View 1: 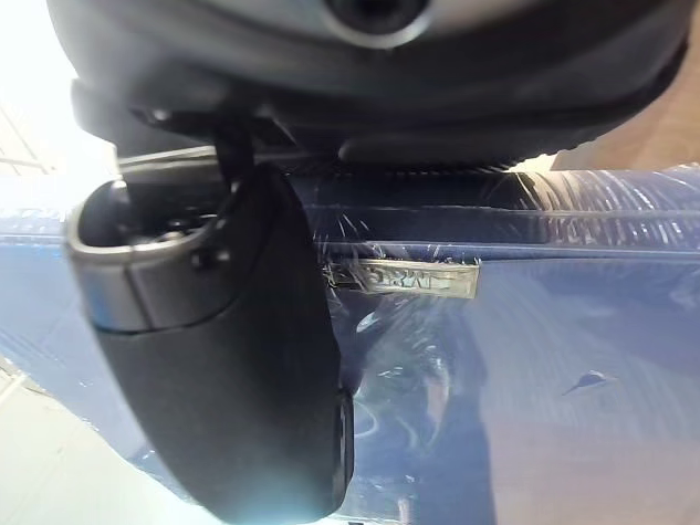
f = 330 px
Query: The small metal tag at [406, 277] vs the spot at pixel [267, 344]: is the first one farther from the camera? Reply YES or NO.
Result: YES
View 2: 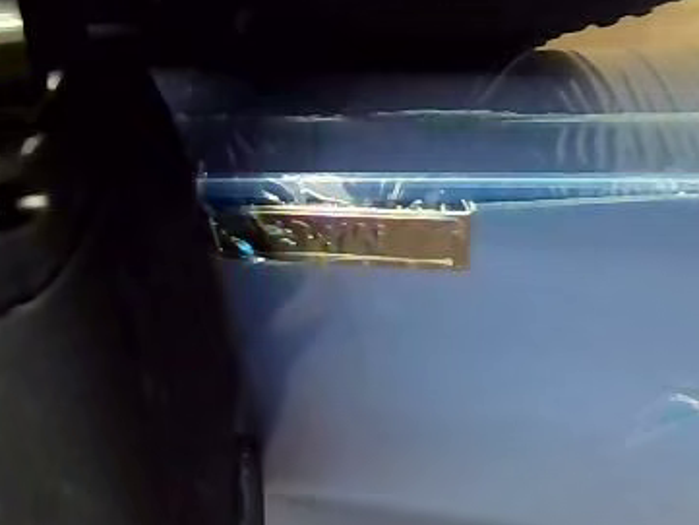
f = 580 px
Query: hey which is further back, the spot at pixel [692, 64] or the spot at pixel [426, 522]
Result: It would be the spot at pixel [426, 522].
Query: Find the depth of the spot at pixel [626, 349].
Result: Roughly 3.3 inches.
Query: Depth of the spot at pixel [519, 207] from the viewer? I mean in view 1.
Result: I'd estimate 3.2 inches.
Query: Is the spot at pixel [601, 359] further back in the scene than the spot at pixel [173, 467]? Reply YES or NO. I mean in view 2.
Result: YES
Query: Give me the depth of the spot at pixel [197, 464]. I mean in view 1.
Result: Roughly 2.6 inches.
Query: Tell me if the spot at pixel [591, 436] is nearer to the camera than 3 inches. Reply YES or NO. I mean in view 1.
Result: NO
